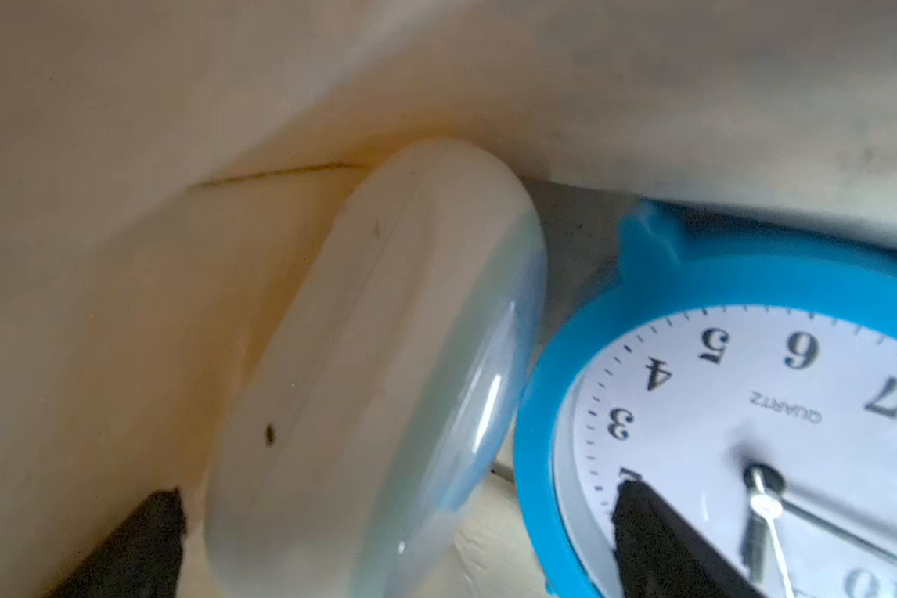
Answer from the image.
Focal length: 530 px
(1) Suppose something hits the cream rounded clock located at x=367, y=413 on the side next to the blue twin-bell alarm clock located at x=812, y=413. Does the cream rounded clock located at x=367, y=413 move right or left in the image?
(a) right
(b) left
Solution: (b) left
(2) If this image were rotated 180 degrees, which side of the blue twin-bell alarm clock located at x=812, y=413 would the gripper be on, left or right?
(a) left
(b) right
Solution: (b) right
